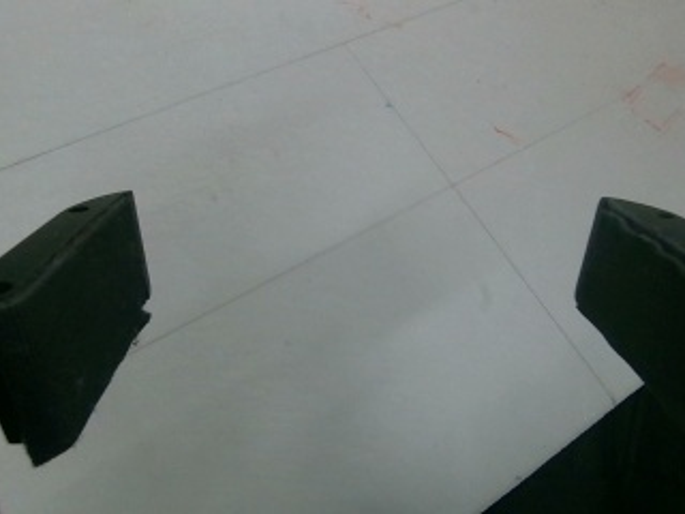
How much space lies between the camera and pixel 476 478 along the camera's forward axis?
16.0 centimetres

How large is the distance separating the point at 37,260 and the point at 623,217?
0.304 ft

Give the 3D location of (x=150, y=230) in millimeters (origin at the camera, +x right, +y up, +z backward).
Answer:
(-74, 10, -179)

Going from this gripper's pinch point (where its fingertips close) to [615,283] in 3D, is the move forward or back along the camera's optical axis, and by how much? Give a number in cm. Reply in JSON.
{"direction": "back", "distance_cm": 2.6}

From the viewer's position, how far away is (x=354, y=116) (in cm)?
21.4

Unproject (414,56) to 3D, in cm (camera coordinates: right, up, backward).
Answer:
(3.6, 10.0, -23.3)

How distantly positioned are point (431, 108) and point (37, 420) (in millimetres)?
203

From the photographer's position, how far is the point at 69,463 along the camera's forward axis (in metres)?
0.145

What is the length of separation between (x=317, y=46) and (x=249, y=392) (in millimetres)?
166

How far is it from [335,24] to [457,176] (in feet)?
0.333

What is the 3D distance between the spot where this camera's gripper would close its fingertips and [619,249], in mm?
53

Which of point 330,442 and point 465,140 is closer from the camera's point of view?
point 330,442

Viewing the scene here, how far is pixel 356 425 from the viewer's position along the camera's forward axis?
0.162 metres

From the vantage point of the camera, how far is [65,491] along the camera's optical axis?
0.141 meters

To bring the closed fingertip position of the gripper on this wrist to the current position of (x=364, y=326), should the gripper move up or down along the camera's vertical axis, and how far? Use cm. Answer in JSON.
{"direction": "down", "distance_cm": 3.1}

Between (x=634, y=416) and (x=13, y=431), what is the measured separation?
0.641ft

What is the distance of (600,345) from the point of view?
18.7cm

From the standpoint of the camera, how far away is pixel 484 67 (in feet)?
0.776

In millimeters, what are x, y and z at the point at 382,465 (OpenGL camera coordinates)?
(13, -71, -158)

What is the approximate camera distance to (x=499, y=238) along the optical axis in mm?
199

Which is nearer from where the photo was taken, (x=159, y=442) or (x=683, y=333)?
(x=683, y=333)

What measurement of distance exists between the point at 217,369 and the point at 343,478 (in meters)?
0.057

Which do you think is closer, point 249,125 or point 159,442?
point 159,442

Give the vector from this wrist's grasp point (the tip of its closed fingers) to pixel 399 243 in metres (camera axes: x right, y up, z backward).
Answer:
(0.020, 0.001, -0.084)

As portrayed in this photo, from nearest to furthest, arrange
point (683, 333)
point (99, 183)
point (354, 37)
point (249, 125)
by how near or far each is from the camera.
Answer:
1. point (683, 333)
2. point (99, 183)
3. point (249, 125)
4. point (354, 37)

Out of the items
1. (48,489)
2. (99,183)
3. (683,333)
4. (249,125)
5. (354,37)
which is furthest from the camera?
(354,37)

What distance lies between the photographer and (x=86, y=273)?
2.77 inches
